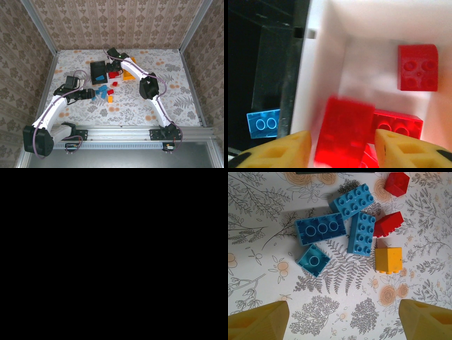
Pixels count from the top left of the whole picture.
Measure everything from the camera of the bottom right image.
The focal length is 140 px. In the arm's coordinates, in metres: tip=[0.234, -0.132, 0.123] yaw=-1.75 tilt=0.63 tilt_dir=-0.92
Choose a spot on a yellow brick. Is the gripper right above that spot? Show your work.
Yellow brick: pixel (388, 260)
Where the gripper would land: (308, 280)
Gap right in the image: about 0.119 m
Gap up in the image: about 0.027 m
Image right, in the arm's axes = (cos(yaw), sin(yaw)) = (cos(-1.75), sin(-1.75)) = (-0.178, -0.984)
Image up, in the arm's axes = (-sin(yaw), cos(yaw)) = (0.984, -0.178)
Move = gap right * image right + gap up * image up = 0.119 * (-0.178, -0.984) + 0.027 * (0.984, -0.178) = (0.005, -0.122) m
New position = tip + move = (0.234, -0.132) + (0.005, -0.122) = (0.239, -0.254) m
Distance to move = sqrt(0.005^2 + (-0.122)^2) = 0.122 m
Lined up (within 0.02 m)? 0.122 >= 0.02, so no
